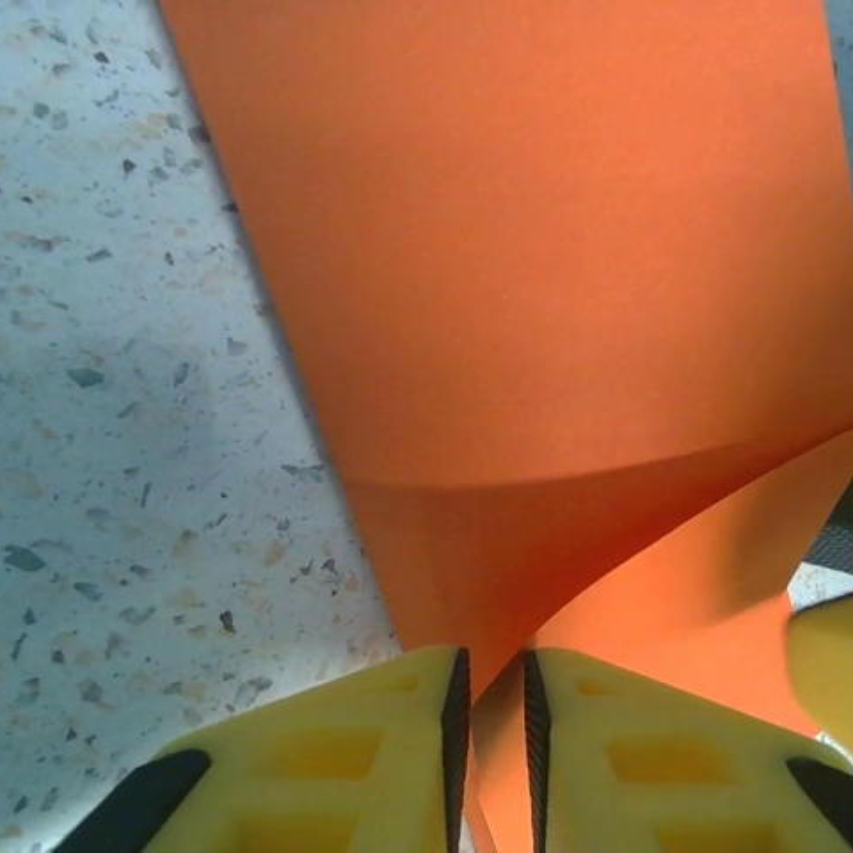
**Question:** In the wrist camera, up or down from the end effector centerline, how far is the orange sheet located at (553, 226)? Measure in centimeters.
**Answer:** Around 5.1 centimetres up, I think.

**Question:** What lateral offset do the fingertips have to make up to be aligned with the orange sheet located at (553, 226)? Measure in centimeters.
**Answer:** That's 0.8 centimetres to the right.

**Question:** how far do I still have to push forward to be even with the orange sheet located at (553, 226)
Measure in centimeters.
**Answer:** 4.6 centimetres in the pointing direction.

